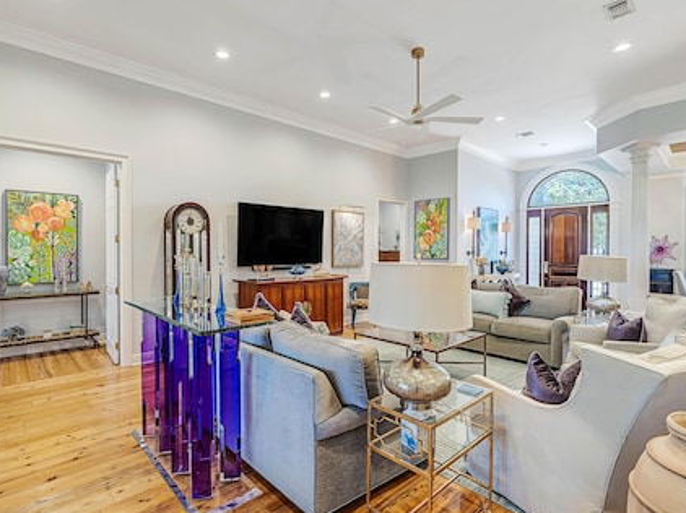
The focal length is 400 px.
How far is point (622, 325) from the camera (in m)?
3.104
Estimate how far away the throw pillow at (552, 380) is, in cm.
195.8
